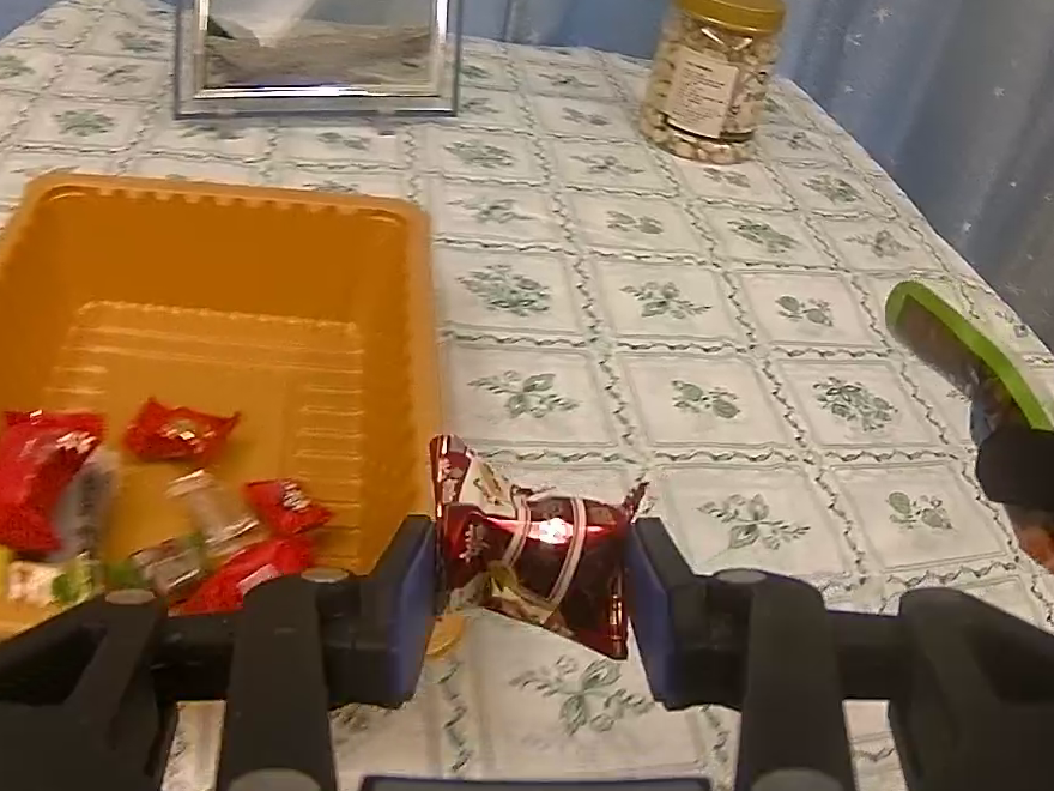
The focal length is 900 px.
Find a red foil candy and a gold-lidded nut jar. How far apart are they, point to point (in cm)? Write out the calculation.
Red foil candy: pixel (36, 451), depth ~ 29.4 cm
Gold-lidded nut jar: pixel (702, 104), depth ~ 70.1 cm
Offset in the image plane ~ 39.0 cm
Depth offset = 70.1 - 29.4 = 40.7 cm
Straight-line distance = sqrt(offset in the image plane**2 + depth offset**2) = sqrt(39.0**2 + 40.7**2) = 56.4 cm
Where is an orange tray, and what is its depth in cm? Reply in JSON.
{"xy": [283, 311], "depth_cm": 46.6}
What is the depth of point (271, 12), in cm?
60.7
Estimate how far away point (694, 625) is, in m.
0.100
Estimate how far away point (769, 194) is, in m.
0.698
